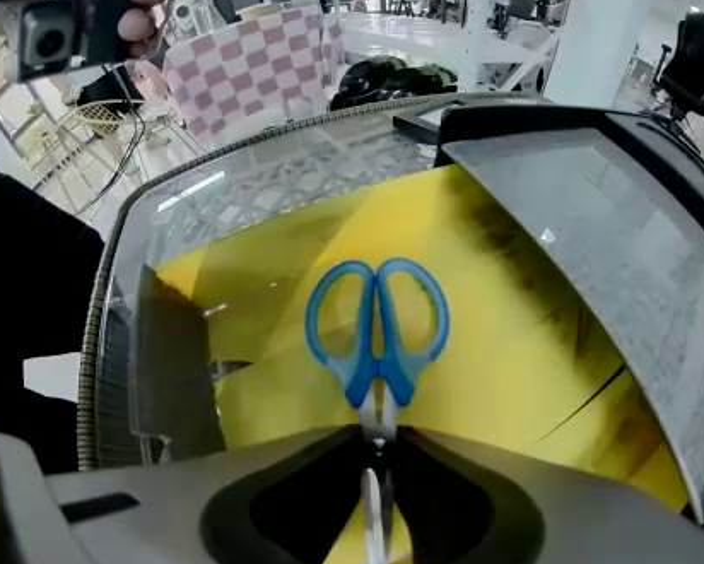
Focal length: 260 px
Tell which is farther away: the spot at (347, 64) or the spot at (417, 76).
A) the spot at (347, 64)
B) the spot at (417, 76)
A) the spot at (347, 64)
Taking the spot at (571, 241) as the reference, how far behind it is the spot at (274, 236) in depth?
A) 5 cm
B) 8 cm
A) 5 cm
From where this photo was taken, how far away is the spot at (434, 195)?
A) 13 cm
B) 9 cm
A) 13 cm
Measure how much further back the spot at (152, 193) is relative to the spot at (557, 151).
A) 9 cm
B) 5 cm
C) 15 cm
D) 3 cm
C) 15 cm
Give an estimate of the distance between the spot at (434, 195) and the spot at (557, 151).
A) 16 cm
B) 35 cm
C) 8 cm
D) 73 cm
C) 8 cm
